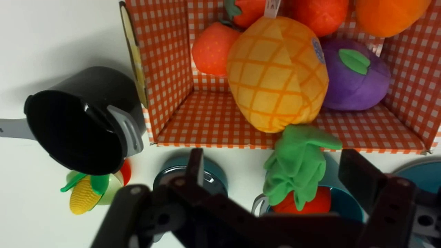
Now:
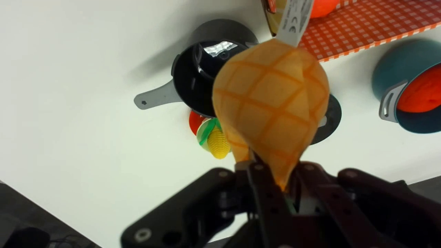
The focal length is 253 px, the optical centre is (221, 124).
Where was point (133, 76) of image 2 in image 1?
[13, 94]
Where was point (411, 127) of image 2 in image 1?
hidden
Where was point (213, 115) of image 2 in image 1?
[72, 168]
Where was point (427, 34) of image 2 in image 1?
hidden
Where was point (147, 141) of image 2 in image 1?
[23, 165]
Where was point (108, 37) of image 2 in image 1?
out of view
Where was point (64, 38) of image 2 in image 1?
out of view
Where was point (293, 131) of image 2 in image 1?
moved
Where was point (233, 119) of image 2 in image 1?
moved
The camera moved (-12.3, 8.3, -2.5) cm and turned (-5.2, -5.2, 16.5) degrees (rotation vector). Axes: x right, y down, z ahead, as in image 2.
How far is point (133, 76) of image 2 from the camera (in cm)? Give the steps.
Same point in image 1: (13, 94)
Lens distortion: small
With the camera's turn undone = (13, 94) rotated by (5.2, 5.2, -16.5) degrees = (45, 127)
Shift in x = 45 - 133 = -88 px
Pixels from centre = 45 - 221 = -176 px
Depth = (focal length * move right - pixels from centre * move ahead) / shift = (253 * (-12.3) - (-176) * (-2.5)) / (-88) = (-3111.9 - 440) / (-88) = -3551.9 / (-88) = 40.4 cm
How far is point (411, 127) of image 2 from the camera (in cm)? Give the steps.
Same point in image 1: hidden, so can't triangulate
Depth ~ 35.7 cm
